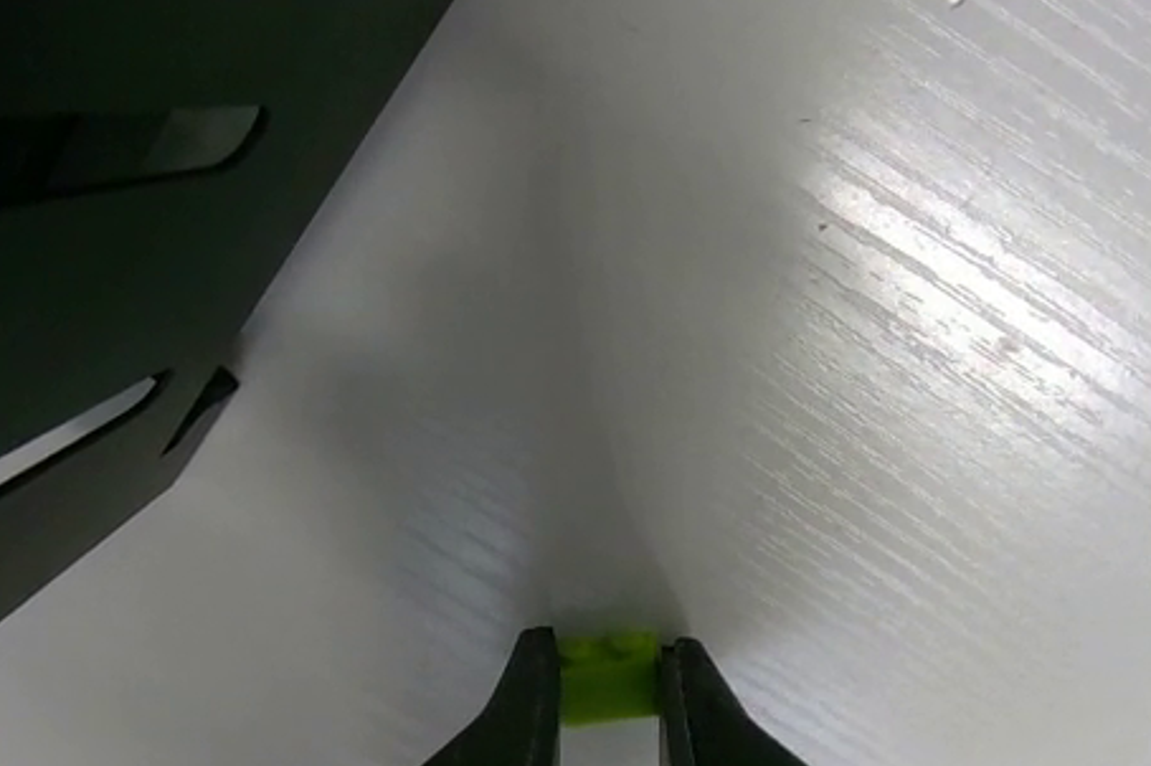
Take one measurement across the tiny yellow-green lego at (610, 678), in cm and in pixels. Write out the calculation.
Real span ≈ 1.3 cm
Endpoints: (609, 632), (612, 721)
Span in pixels = sqrt((612 - 609)^2 + (721 - 632)^2) = 89 px
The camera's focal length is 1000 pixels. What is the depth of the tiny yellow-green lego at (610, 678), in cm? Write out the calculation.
Depth = focal length * real span / span in pixels = 1000 * 1.3 / 89 = 14.6 cm
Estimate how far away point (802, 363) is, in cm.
13.3
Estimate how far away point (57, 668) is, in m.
0.157
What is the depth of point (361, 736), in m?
0.160
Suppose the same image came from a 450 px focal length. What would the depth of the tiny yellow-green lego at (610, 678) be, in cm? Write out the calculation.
Depth = focal length * real span / span in pixels = 450 * 1.3 / 89 = 6.6 cm
